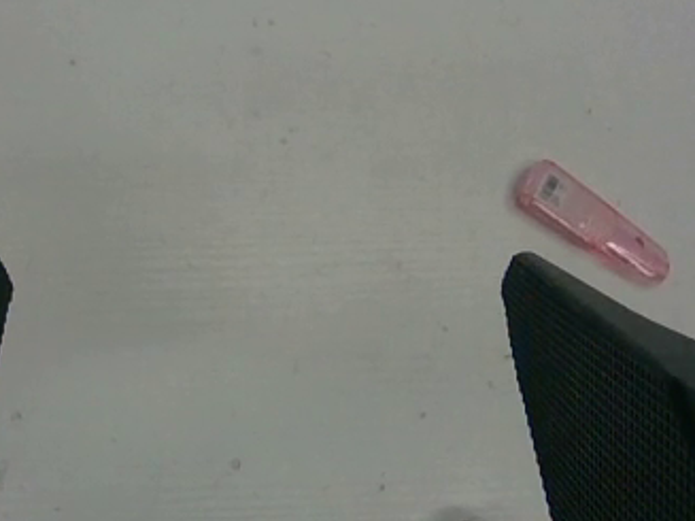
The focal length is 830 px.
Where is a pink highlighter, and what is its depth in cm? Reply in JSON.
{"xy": [549, 194], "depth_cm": 39.4}
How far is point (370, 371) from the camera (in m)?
0.37
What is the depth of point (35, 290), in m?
0.35
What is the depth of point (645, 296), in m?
0.41
